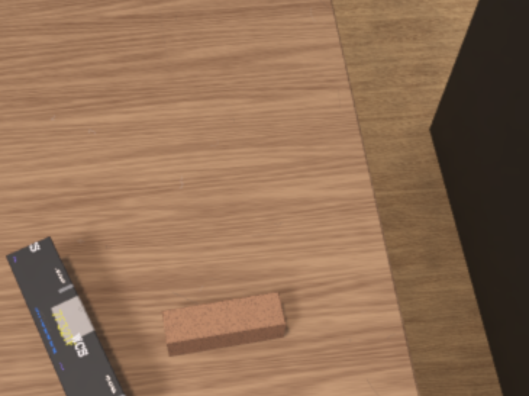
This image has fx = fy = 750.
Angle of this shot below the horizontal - 59 degrees
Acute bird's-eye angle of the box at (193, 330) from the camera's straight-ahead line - 75 degrees
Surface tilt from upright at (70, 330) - 90 degrees
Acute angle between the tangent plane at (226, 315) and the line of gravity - 90 degrees
